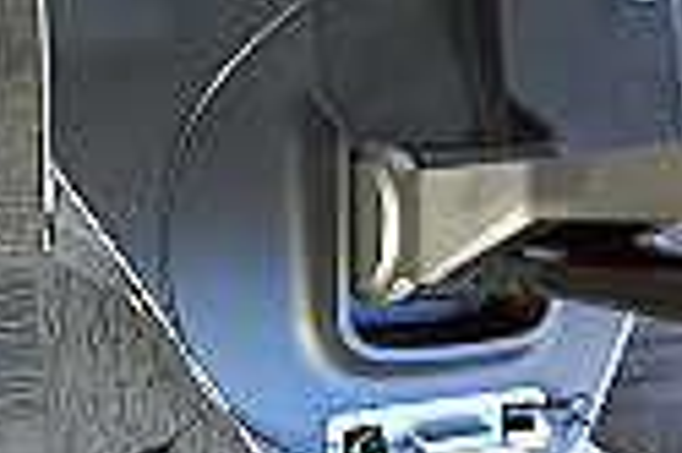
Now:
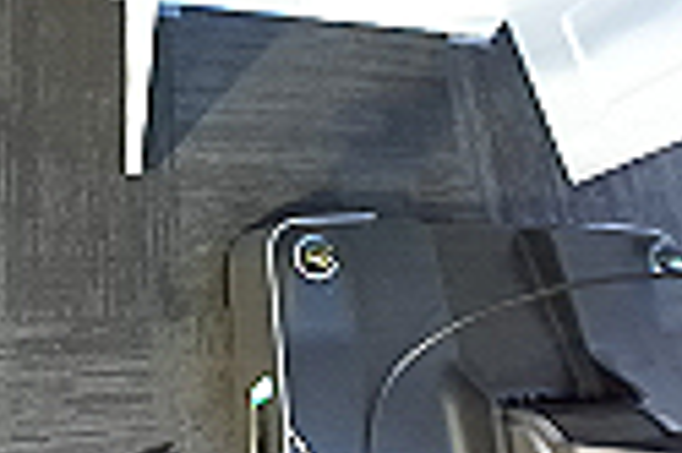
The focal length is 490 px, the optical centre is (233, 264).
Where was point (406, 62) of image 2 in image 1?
out of view
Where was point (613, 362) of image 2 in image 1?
[534, 104]
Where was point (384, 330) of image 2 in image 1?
[209, 39]
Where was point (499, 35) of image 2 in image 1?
out of view
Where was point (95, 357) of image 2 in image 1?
out of view
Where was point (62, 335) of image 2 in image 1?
out of view
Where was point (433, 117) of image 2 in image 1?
out of view
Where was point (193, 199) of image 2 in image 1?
out of view
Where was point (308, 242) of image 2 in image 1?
out of view
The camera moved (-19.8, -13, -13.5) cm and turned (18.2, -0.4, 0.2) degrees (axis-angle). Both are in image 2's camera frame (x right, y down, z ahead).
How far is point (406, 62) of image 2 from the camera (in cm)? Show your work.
Match in image 1: out of view, so can't triangulate
Estimated depth ≈ 105.7 cm
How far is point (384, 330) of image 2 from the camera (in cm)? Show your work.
Match in image 1: (209, 39)
Lens distortion: small
Without the rotation = (209, 39) rotated by (-18.2, 0.4, -0.2) degrees = (214, 209)
Parallax in x = 214 - 384 = -170 px
Pixels from centre = 214 - 233 = -19 px
Depth = (focal length * move right - pixels from centre * move ahead) / parallax = (490 * (-19.8) - (-19) * (-13.5)) / (-170) = (-9702 - 256.5) / (-170) = -9958.5 / (-170) = 58.6 cm
